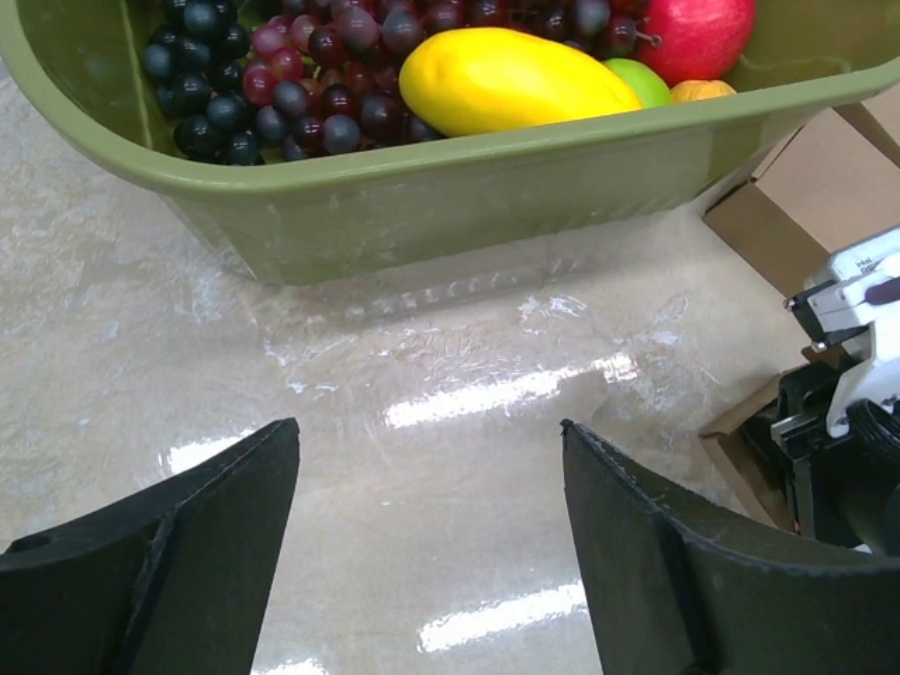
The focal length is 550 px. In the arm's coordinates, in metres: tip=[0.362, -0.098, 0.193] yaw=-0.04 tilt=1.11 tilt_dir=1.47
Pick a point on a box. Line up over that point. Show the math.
Box: pixel (734, 453)
Going straight down, the gripper lands at: (400, 464)
Offset right in the image ≈ 0.209 m
Offset up in the image ≈ 0.008 m
Image right, in the arm's axes = (cos(yaw), sin(yaw)) = (cos(-0.04), sin(-0.04)) = (0.999, -0.040)
Image up, in the arm's axes = (-sin(yaw), cos(yaw)) = (0.040, 0.999)
Move = offset right · image right + offset up · image up = 0.209 · (0.999, -0.040) + 0.008 · (0.040, 0.999) = (0.209, 0.000) m
Goal = tip + move = (0.362, -0.098) + (0.209, 0.000) = (0.571, -0.098) m
Distance to move = √(0.209² + 0.000²) = 0.209 m
Lined up already (within 0.02 m)? 0.209 ≥ 0.02, so no
